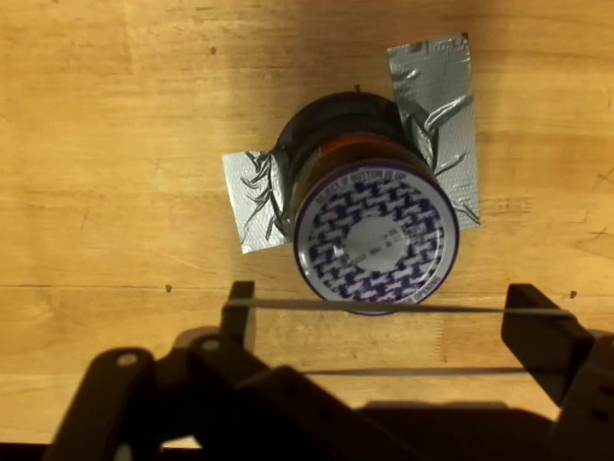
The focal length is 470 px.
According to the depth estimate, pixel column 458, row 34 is 28.1 centimeters from the camera.
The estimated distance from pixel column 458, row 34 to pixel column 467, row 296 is 17.5 centimeters.
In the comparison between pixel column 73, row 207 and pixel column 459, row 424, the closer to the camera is pixel column 459, row 424.
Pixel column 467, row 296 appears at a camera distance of 34.1 centimeters.
